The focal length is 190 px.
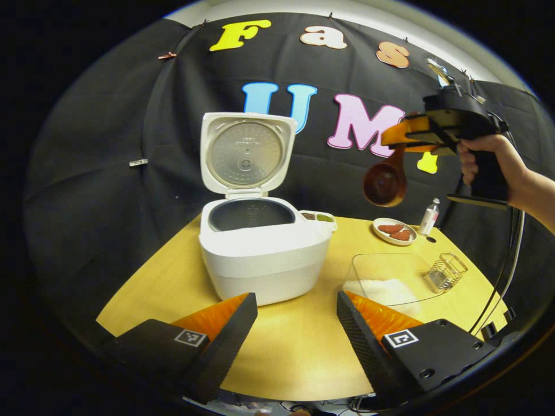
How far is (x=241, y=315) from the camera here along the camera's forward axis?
4.23 inches

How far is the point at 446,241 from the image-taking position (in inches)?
23.89

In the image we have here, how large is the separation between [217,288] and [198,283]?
0.13 metres

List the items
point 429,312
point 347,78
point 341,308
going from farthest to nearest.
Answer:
1. point 347,78
2. point 429,312
3. point 341,308

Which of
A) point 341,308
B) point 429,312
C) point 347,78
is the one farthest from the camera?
point 347,78

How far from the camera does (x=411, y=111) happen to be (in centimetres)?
60.2

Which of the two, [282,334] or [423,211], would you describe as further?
[423,211]

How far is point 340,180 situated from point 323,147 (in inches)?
7.46

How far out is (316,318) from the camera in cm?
31.5

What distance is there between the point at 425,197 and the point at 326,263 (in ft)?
2.26

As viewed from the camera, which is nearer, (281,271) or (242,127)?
(281,271)

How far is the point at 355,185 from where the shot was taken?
79.2 cm

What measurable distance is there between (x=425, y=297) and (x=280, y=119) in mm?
648

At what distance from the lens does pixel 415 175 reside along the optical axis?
69.8 centimetres

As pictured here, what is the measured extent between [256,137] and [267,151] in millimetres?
52

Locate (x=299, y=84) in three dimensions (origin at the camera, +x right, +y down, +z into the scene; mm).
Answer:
(77, -611, 633)

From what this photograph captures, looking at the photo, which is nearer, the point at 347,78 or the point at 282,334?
the point at 282,334

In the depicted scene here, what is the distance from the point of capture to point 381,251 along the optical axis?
55.5 cm

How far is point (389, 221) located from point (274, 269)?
68.8cm

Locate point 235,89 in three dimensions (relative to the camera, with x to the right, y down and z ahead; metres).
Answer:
(-0.206, -0.602, 0.653)

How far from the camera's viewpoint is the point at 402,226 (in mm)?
691

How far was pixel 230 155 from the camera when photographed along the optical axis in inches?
17.55

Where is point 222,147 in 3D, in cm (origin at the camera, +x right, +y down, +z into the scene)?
(-14.0, -17.0, 42.6)
